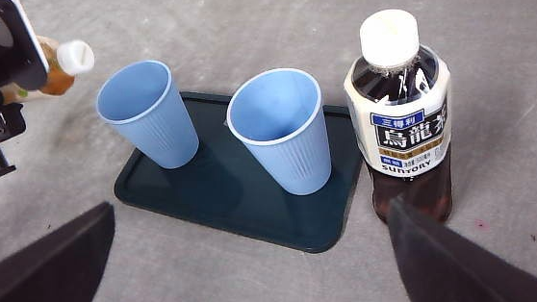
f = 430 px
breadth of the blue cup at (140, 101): 70 millimeters.
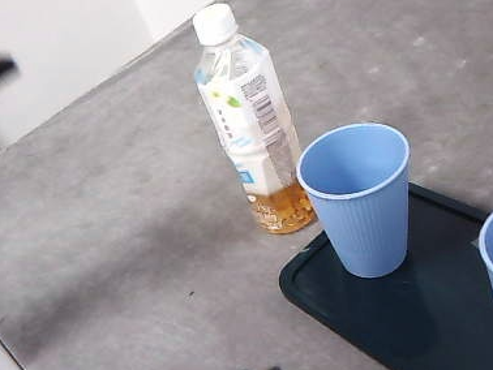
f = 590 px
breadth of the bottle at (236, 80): 61 millimeters.
